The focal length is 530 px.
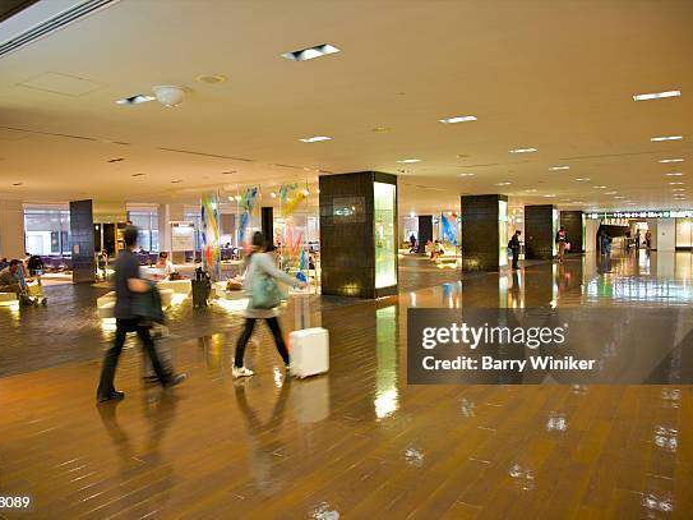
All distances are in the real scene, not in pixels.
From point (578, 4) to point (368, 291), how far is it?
970 centimetres

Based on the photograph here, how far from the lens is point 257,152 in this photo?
31.6ft

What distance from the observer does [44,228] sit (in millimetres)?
27832

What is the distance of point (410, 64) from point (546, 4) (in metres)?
1.44

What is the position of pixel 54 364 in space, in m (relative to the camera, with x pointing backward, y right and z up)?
(-6.64, -3.73, -1.34)

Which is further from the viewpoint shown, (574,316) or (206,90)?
(574,316)

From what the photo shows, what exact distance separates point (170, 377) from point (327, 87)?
11.3 feet

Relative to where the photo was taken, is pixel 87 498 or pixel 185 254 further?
pixel 185 254

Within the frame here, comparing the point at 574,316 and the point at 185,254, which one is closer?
the point at 574,316

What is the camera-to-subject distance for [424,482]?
3365mm

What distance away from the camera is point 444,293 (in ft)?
45.6

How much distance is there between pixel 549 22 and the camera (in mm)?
3860

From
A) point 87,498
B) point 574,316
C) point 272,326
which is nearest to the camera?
point 87,498

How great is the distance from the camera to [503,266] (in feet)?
73.4

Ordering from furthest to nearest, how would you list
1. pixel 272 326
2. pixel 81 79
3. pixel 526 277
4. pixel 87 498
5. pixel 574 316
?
pixel 526 277 → pixel 574 316 → pixel 272 326 → pixel 81 79 → pixel 87 498

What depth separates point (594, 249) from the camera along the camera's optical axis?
131ft

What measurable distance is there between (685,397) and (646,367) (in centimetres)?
115

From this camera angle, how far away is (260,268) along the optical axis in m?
5.70

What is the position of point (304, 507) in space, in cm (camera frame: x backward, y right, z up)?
(-305, -25, -144)

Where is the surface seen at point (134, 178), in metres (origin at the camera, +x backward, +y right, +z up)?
(-13.56, -5.50, 2.12)

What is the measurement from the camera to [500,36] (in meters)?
4.14

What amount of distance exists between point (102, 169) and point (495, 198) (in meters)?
14.6

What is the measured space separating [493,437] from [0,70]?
5.28 metres
